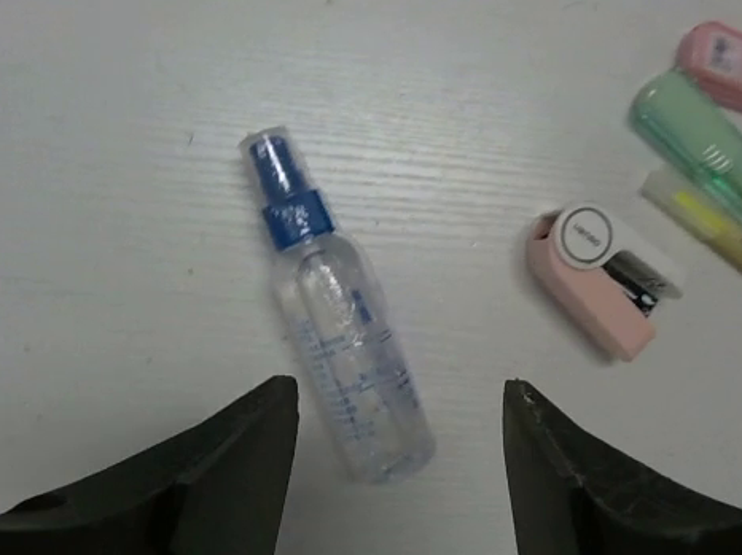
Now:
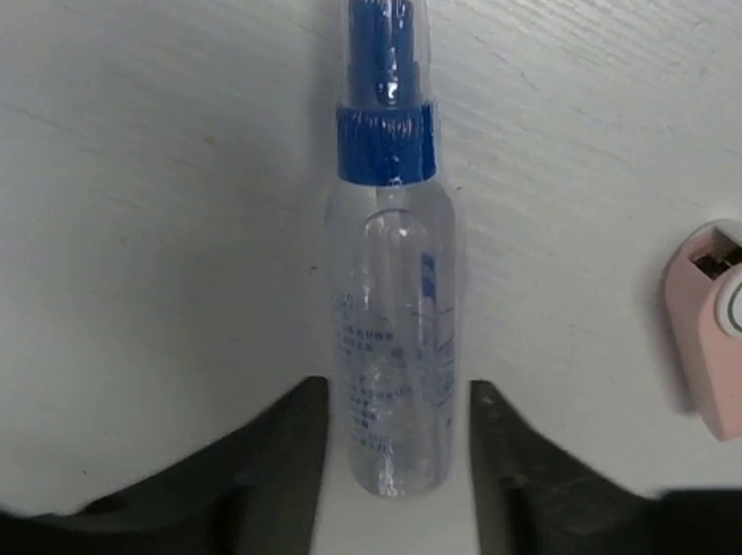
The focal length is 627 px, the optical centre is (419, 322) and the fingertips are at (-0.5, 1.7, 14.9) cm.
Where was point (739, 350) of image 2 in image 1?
[592, 277]
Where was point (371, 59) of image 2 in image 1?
[271, 175]
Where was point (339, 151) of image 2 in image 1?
[270, 236]
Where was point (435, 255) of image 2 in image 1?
[354, 277]
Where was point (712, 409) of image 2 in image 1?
[605, 334]
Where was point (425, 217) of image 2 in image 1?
[336, 252]
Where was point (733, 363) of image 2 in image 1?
[594, 289]
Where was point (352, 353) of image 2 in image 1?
[323, 365]
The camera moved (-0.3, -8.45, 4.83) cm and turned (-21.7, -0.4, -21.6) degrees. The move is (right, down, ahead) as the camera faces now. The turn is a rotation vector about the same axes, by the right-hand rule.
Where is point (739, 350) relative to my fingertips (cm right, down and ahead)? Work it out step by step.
In image 1: (592, 277)
Lens distortion: small
Corrected for the turn = (592, 277) rotated by (21.7, 0.4, 21.6) degrees = (663, 103)
Shift in y = 103 − 350 = -247 px
Pixels from centre = 103 − 322 = -219 px
Depth = (focal length × move down − pixels from centre × move ahead) / shift = (627 × (-8.45) − (-219) × 4.83) / (-247) = (-5298.15 − (-1057.77)) / (-247) = -4240.38 / (-247) = 17.2 cm
Right of the camera = (x − centre x) × depth / focal length = (739 − 419) × 17.2 / 627 = 8.8 cm
Down from the camera = (y − centre y) × depth / focal length = (350 − 322) × 17.2 / 627 = 0.8 cm
From the fingertips = (right, down, depth) − fingertips = (8.8, 0.8, 17.2) − (-0.5, 1.7, 14.9) = (9.3, -0.9, 2.3) cm
Would closing now pinch that exact spot? no
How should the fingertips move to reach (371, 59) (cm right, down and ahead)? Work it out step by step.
In image 1: (271, 175)
Lens distortion: small
Corrected for the turn = (271, 175) rotated by (21.7, 0.4, 21.6) degrees = (374, -166)
Shift in y = -166 − 59 = -225 px
Pixels from centre = -166 − 322 = -488 px
Depth = (focal length × move down − pixels from centre × move ahead) / shift = (627 × (-8.45) − (-488) × 4.83) / (-225) = (-5298.15 − (-2357.04)) / (-225) = -2941.11 / (-225) = 13.1 cm
Right of the camera = (x − centre x) × depth / focal length = (371 − 419) × 13.1 / 627 = -1.0 cm
Down from the camera = (y − centre y) × depth / focal length = (59 − 322) × 13.1 / 627 = -5.5 cm
From the fingertips = (right, down, depth) − fingertips = (-1.0, -5.5, 13.1) − (-0.5, 1.7, 14.9) = (-0.5, -7.2, -1.8) cm
Would closing now pinch that exact spot? no
